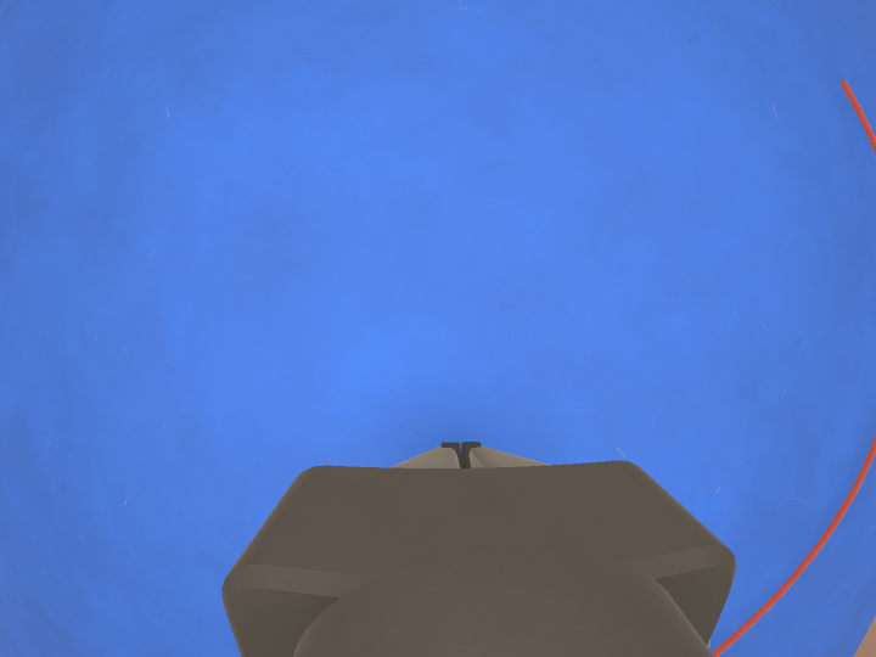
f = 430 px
Distance from the claw tips to the spot at pixel (76, 51) is estimated at 0.30 m.
Distance from the claw tips to the spot at pixel (170, 6) is estimated at 0.26 m.
Distance from the claw tips to the spot at pixel (237, 61) is estimated at 0.20 m.
